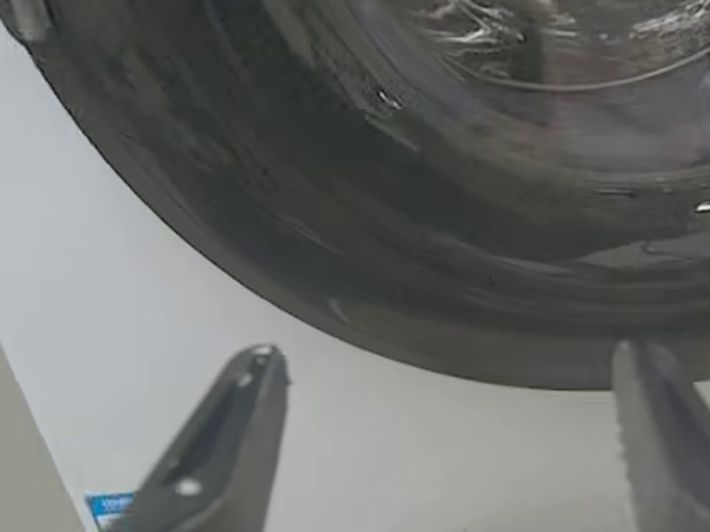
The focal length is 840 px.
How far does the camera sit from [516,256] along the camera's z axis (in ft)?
1.263

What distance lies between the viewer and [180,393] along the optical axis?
1.467 feet

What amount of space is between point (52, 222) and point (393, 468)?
0.235m

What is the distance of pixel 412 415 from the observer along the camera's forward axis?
47.0 centimetres

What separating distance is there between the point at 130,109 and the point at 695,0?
0.259m

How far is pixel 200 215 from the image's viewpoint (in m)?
0.345

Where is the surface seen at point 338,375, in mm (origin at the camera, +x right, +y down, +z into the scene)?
(-8, 59, 447)

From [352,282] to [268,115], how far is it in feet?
0.267

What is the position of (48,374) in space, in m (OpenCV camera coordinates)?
(-0.150, 0.055, 0.435)

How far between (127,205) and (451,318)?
15.0 centimetres

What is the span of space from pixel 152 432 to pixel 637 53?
31.6cm

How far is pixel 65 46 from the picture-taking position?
304mm

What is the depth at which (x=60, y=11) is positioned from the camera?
297mm

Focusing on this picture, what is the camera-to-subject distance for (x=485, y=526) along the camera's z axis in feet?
1.776

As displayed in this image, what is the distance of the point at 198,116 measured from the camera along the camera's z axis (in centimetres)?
32.7

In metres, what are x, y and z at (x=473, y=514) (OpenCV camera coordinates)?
(0.077, 0.162, 0.530)

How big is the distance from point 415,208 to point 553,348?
0.100 metres

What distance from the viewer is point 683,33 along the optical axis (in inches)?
15.43
